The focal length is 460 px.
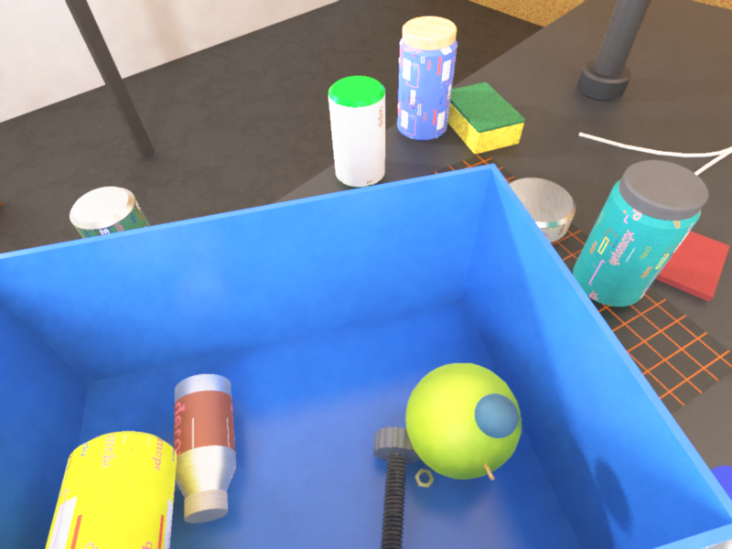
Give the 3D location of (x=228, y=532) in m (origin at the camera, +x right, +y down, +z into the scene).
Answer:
(-0.104, 0.194, 0.346)

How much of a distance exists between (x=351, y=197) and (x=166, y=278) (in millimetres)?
156

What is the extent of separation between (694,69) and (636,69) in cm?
9.5

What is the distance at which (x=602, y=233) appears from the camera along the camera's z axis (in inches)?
16.79

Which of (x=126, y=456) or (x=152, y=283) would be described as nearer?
(x=126, y=456)

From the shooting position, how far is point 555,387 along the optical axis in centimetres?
32.2

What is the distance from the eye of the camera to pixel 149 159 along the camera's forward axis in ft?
6.85

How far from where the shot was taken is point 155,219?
72.18 inches

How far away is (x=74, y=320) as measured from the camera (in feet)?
1.19

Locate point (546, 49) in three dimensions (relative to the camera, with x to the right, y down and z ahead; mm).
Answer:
(330, -410, 838)

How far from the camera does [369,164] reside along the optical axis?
1.883ft

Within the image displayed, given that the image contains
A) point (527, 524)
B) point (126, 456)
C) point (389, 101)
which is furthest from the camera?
point (389, 101)

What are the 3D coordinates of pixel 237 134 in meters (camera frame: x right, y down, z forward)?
(-0.615, -0.672, 2.200)

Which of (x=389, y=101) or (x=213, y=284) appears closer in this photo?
(x=213, y=284)

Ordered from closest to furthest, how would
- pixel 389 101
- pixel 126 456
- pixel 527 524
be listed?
1. pixel 126 456
2. pixel 527 524
3. pixel 389 101

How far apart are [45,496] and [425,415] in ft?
0.93

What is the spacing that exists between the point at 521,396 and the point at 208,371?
282 mm

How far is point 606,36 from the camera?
0.68 m

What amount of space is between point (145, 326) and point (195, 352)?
61mm

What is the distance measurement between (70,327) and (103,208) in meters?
0.10

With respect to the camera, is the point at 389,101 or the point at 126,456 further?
the point at 389,101

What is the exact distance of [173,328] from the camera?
0.40 metres

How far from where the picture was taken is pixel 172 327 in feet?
1.31
